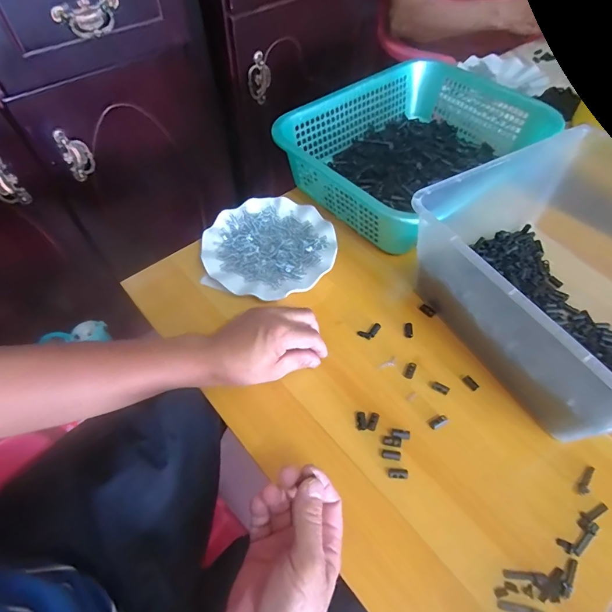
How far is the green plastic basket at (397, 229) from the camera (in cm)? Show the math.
Endpoints: (272, 135), (563, 120)
Actual size ≈ 47.0 cm
Size in the image = √((563 - 272)² + (135 - 120)²) = 291 px
Focal length ≈ 390 px
Depth = focal length × actual size / size in the image = 390 × 47.0 / 291 = 63.0 cm
